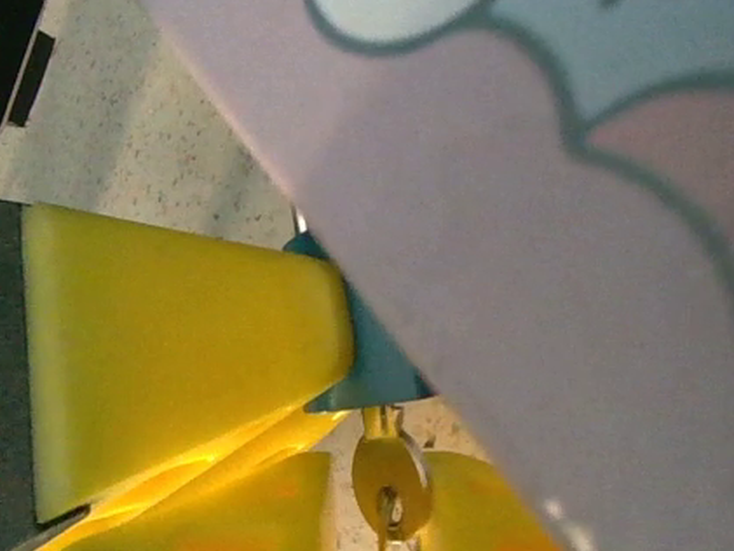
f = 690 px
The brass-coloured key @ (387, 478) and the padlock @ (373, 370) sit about 1.8 cm from each other.
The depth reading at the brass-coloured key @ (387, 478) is 9.8 cm.
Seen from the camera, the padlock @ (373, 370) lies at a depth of 9.0 cm.
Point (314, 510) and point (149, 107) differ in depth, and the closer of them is point (314, 510).
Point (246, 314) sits 8.1 cm from the camera.
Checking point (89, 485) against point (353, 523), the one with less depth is point (89, 485).
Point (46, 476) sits 6.8 cm from the camera.
